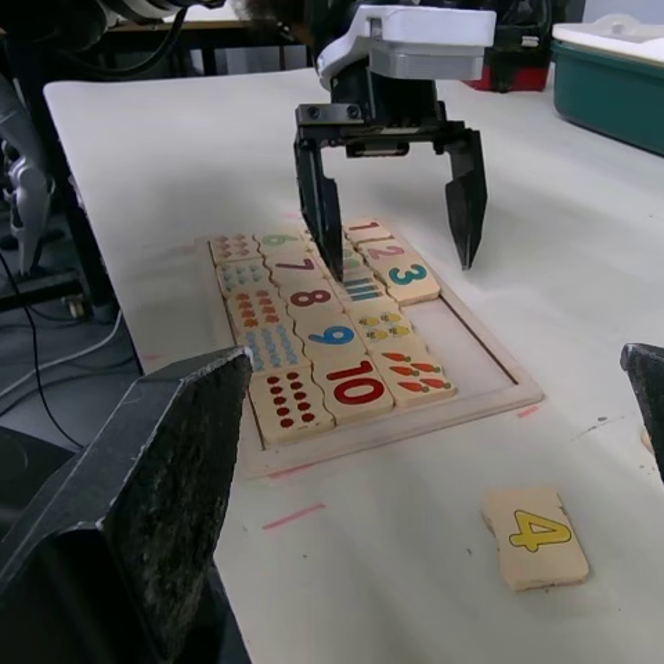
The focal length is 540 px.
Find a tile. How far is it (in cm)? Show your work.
Position in the image: (538, 545)
Edges: (519, 490), (549, 585)
Size in pixels = sqrt((549 - 519)^2 + (585 - 490)^2) = 100 px
True size ≈ 3.4 cm
Distance from the camera = focal length * true size / size in pixels = 540 * 3.4 / 100 = 18.4 cm
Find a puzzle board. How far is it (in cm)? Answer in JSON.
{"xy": [368, 360], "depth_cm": 24.6}
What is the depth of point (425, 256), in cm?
33.8
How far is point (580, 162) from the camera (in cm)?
49.7
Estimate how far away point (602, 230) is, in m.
0.378
